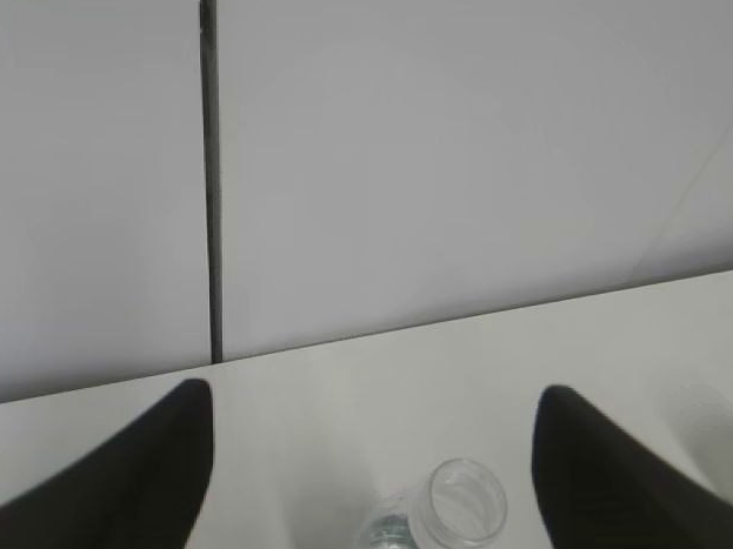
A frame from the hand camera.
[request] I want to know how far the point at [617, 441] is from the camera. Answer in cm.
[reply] 9.6 cm.
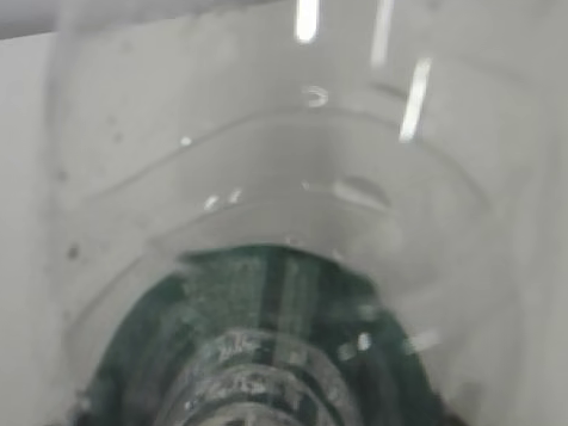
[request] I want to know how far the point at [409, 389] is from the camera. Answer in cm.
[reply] 9.8 cm.
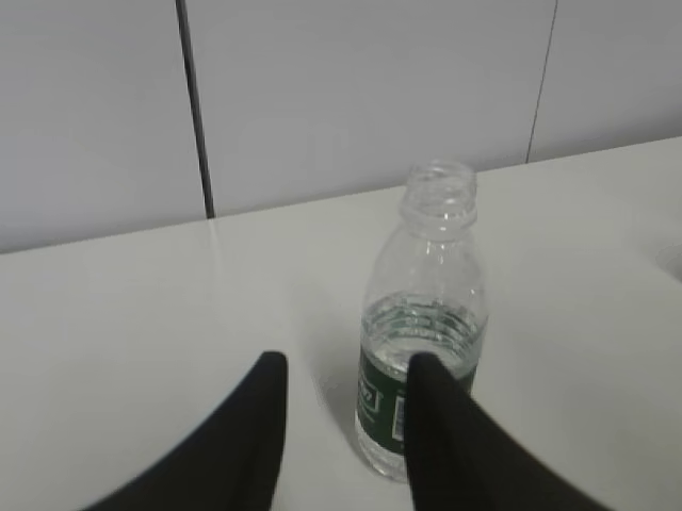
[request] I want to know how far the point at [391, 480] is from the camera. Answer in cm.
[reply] 28.1 cm.
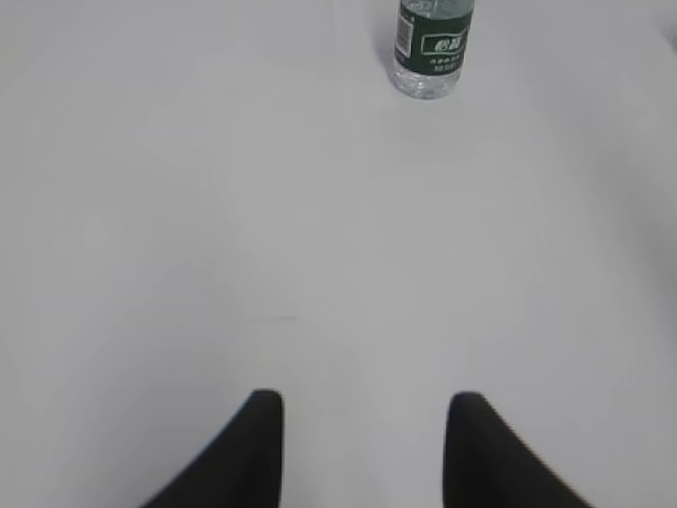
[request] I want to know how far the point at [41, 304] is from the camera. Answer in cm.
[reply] 40.8 cm.
